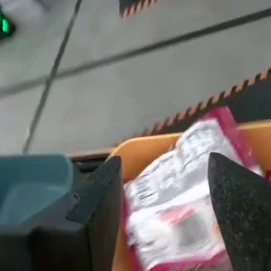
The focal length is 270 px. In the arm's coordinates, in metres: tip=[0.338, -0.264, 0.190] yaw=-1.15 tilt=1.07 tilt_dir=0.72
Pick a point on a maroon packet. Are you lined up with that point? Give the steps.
Maroon packet: pixel (185, 183)
Where the gripper would land, going straight down: (225, 227)
Gap right in the image ≈ -0.025 m
Gap up in the image ≈ 0.035 m
Image right, in the arm's axes = (cos(yaw), sin(yaw)) = (cos(-1.15), sin(-1.15)) = (0.408, -0.913)
Image up, in the arm's axes = (-sin(yaw), cos(yaw)) = (0.913, 0.408)
Move = gap right × image right + gap up × image up = -0.025 × (0.408, -0.913) + 0.035 × (0.913, 0.408) = (0.022, 0.037) m
New position = tip + move = (0.338, -0.264) + (0.022, 0.037) = (0.360, -0.227) m
Length of the move = √(0.022² + 0.037²) = 0.043 m
Lined up (within 0.02 m)? 0.043 ≥ 0.02, so no
